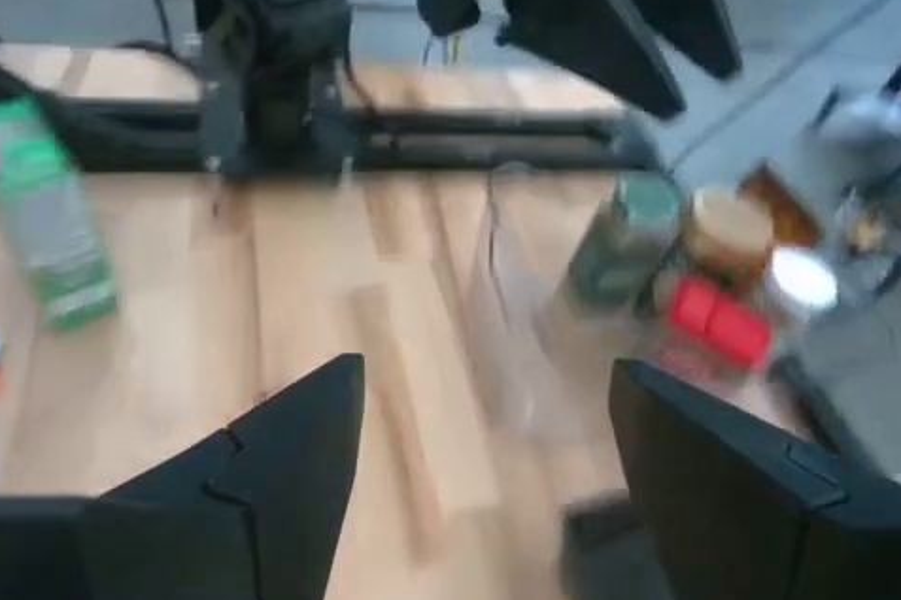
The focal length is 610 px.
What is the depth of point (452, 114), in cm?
60.9
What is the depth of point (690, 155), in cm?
230.3
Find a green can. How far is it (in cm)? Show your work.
Position in the image: (629, 234)
Edges: (583, 305), (667, 179)
Apparent span = √((667 - 583)² + (305 - 179)²) = 151 px
Actual span ≈ 11.3 cm
Distance from the camera = focal length · actual span / apparent span = 610 · 11.3 / 151 = 45.6 cm
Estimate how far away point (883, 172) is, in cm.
244.9
